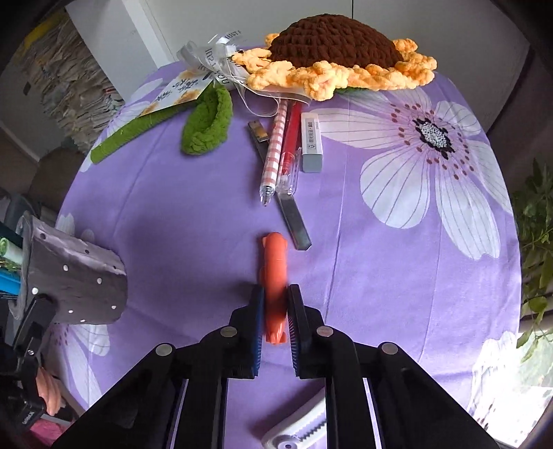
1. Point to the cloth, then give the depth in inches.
380,294, 4.8 inches
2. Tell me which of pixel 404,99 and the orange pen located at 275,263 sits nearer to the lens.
orange pen located at 275,263
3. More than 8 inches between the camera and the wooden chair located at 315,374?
wooden chair not found
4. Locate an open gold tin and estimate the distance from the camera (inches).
not in frame
